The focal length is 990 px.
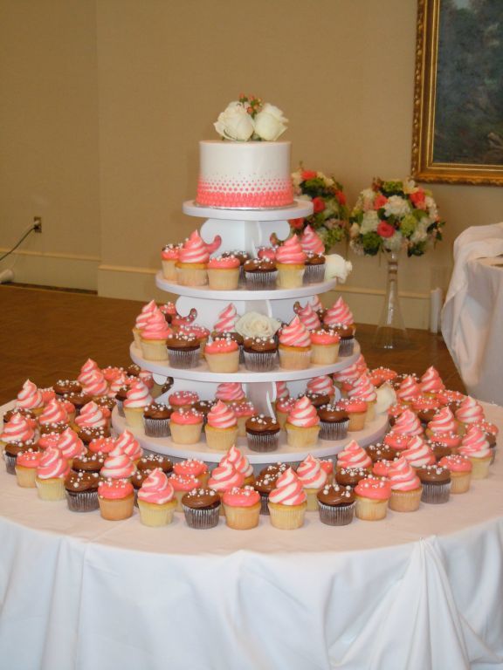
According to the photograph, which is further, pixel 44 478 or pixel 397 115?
pixel 397 115

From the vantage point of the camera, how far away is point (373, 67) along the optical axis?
793 cm

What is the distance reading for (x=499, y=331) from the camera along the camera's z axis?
16.3 feet

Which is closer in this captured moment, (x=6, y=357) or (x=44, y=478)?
(x=44, y=478)

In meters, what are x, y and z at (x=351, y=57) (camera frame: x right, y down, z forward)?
(0.81, -2.25, 7.98)

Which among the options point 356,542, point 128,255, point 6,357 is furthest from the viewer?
point 128,255

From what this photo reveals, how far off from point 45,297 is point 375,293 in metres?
3.14

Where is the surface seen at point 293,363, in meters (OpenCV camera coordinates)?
(0.14, 0.09, 3.24)

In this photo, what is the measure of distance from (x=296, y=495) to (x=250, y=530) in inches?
6.8

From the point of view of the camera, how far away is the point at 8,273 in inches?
394

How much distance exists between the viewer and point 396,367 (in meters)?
6.90

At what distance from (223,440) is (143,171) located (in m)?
6.25

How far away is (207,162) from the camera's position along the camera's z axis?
11.1 feet

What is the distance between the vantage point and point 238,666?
2.61 metres

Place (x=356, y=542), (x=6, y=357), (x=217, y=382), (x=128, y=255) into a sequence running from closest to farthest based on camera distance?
(x=356, y=542) < (x=217, y=382) < (x=6, y=357) < (x=128, y=255)

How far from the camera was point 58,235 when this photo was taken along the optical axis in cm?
996

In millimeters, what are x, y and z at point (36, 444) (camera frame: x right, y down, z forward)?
(-718, 366, 3293)

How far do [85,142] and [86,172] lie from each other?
11.3 inches

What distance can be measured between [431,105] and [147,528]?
570 cm

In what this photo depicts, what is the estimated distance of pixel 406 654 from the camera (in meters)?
2.66

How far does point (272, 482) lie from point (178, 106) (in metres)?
6.35

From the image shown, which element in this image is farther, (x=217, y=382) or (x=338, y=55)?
(x=338, y=55)

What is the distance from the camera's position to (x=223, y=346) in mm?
3186
